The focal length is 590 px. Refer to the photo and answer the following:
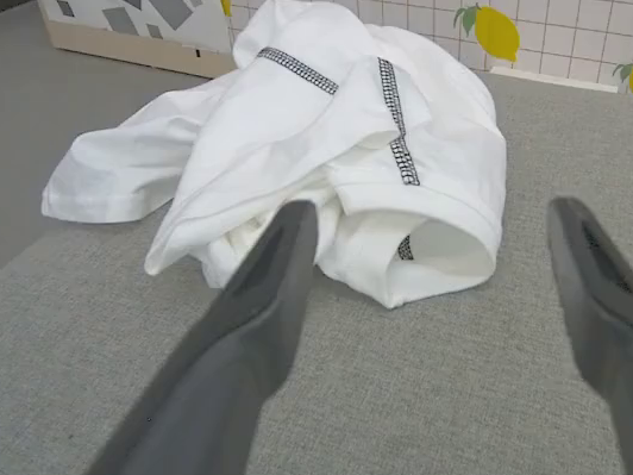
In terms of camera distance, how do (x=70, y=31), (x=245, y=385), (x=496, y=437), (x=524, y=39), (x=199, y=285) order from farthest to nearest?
(x=70, y=31) → (x=524, y=39) → (x=199, y=285) → (x=496, y=437) → (x=245, y=385)

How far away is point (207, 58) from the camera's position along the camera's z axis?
130.7cm

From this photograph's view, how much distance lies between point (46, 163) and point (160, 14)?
40.3 cm

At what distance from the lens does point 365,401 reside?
0.25 meters

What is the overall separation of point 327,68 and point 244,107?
0.177 feet

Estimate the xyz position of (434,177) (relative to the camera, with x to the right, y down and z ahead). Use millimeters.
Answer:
(55, -28, 267)

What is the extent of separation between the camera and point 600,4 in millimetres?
825

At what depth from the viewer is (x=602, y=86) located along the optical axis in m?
0.90

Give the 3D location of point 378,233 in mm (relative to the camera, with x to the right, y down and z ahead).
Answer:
(30, -2, 274)

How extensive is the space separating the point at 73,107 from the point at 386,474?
129.4 centimetres

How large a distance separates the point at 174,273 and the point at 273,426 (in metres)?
0.12

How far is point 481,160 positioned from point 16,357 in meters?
0.25

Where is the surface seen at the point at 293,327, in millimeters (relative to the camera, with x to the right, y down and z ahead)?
(-3, 14, 95)

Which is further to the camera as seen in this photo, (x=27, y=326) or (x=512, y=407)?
(x=27, y=326)

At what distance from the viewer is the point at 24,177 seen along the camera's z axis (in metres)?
1.14

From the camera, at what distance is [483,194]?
0.27 m

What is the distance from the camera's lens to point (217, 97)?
390 mm

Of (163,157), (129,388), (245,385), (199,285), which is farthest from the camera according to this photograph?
(163,157)

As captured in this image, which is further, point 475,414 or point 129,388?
point 129,388

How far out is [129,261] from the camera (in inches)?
13.68

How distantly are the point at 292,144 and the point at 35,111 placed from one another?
4.063ft

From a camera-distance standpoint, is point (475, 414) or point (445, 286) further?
point (445, 286)

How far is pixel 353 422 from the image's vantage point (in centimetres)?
24.4
